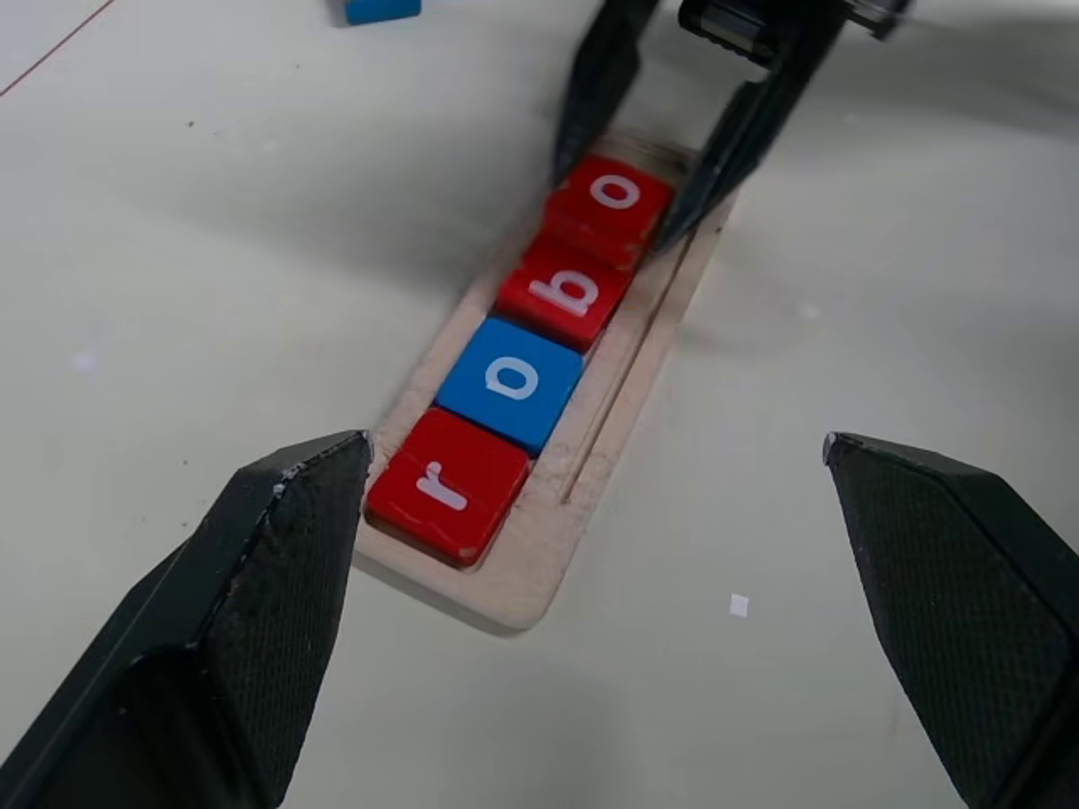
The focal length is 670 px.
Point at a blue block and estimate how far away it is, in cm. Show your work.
Position in the image: (511, 383)
Opposite edges: (462, 355), (563, 409)
Size in pixels = √((563 - 462)² + (409 - 355)²) = 115 px
Actual size ≈ 3.1 cm
Depth = focal length · actual size / size in pixels = 670 · 3.1 / 115 = 18.1 cm
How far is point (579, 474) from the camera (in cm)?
17.0
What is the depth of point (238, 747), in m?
0.063
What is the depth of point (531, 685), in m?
0.148
